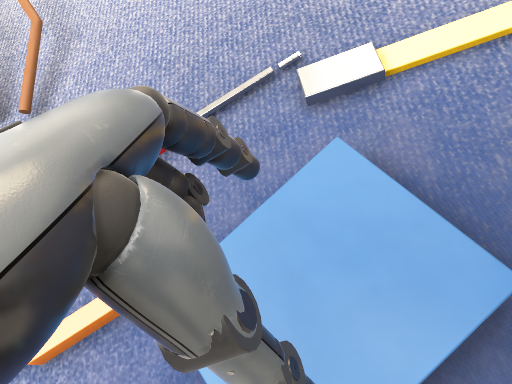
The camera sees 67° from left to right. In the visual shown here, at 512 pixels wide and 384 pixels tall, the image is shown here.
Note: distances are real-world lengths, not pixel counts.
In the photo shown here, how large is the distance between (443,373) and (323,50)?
367 mm

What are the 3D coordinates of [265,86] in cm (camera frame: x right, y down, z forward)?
(1.2, -13.1, 47.9)

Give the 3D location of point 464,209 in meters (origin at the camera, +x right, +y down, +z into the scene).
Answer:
(0.189, 0.016, 0.348)

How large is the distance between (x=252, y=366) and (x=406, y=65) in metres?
0.40

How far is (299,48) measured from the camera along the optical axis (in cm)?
48.8

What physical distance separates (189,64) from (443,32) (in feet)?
1.05

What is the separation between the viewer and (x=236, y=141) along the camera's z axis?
0.627 feet

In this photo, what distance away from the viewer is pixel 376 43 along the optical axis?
0.46 m

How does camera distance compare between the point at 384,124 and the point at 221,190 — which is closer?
the point at 384,124

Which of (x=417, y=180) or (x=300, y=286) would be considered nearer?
(x=300, y=286)

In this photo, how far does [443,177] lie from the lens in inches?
14.40

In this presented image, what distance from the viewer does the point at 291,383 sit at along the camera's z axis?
4.80 inches

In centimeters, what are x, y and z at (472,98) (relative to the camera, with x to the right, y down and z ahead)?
(22.0, -9.5, 39.0)

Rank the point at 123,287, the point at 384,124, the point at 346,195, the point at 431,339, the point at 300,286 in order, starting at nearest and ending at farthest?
the point at 123,287, the point at 431,339, the point at 300,286, the point at 346,195, the point at 384,124

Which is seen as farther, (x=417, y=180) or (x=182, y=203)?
(x=417, y=180)

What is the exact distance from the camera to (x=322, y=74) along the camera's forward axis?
43.5cm

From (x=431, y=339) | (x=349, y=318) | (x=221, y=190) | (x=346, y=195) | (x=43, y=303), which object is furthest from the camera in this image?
(x=221, y=190)

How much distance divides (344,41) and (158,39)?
0.28 metres

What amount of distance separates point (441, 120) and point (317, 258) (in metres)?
0.20

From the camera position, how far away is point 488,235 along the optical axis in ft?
1.09

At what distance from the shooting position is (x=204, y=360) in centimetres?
10.5

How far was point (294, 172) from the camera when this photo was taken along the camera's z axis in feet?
1.36

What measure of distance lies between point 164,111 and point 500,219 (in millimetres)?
322
